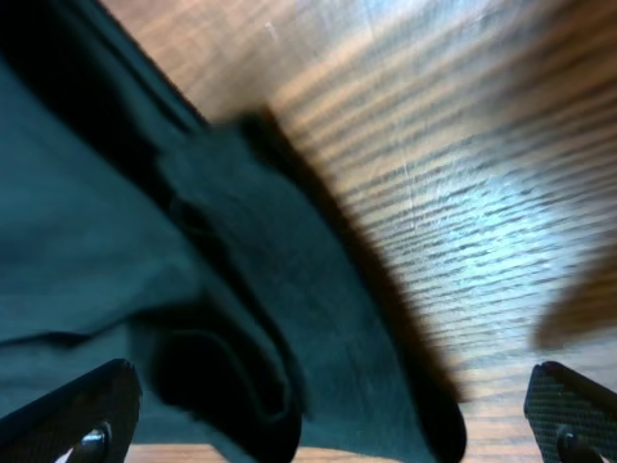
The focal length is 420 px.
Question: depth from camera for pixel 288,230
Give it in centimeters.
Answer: 10.1

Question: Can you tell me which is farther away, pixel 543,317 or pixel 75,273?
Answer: pixel 75,273

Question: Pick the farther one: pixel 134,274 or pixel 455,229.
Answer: pixel 134,274

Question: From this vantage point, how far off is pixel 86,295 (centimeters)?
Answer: 15.2

